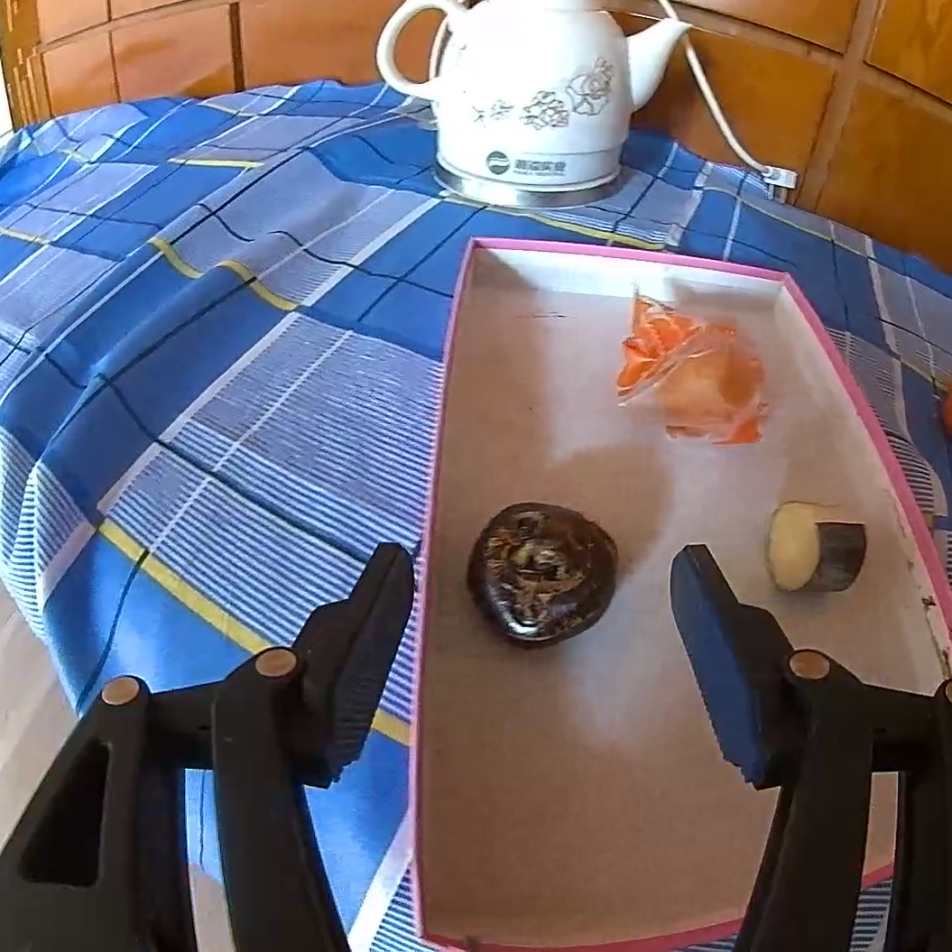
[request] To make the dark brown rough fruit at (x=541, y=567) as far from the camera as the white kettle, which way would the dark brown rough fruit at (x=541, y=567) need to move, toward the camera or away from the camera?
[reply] away from the camera
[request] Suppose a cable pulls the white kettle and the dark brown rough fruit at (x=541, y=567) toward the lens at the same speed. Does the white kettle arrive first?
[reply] no
